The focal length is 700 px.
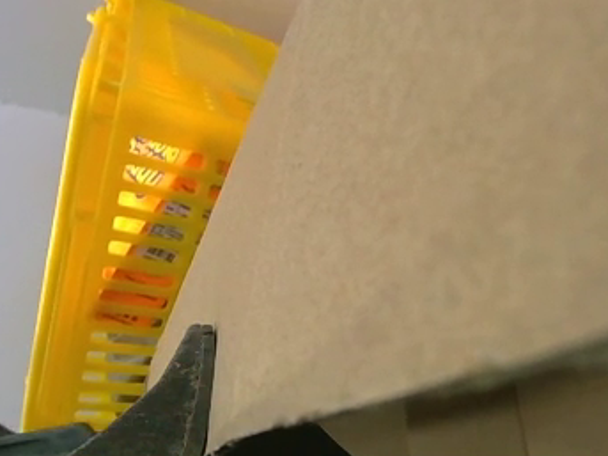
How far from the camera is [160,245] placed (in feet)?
1.338

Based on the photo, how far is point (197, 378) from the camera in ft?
0.357

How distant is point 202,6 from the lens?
734mm

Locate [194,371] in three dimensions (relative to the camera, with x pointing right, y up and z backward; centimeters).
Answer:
(-1.8, -2.4, -11.3)

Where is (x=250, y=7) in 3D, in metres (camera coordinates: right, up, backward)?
(-0.057, 0.233, -0.743)

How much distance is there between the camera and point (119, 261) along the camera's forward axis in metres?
0.402

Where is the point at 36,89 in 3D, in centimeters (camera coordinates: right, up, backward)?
(-33.7, 17.4, -85.8)

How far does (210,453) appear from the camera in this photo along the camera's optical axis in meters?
0.082

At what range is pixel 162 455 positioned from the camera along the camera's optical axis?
0.260 feet

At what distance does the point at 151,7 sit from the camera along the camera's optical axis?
0.616 metres

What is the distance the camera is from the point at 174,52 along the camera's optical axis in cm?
49.0

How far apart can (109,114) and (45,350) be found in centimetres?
14.8

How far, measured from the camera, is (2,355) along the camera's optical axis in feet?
2.486
